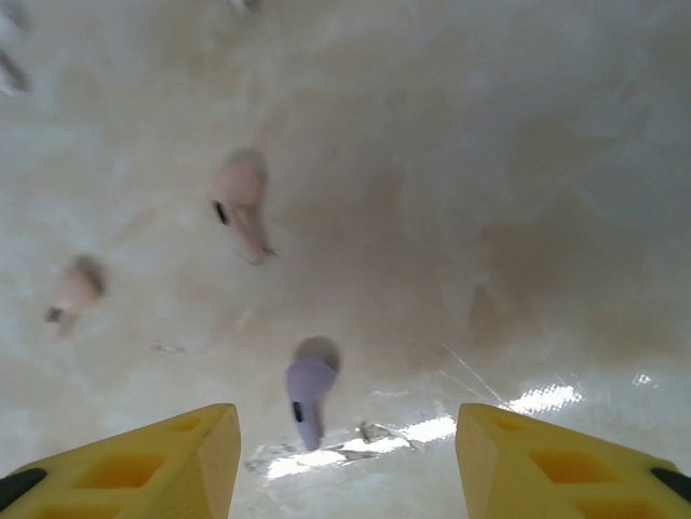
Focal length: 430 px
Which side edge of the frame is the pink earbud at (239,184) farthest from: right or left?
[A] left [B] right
[B]
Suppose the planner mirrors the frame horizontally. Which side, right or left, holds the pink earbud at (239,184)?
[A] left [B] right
[B]
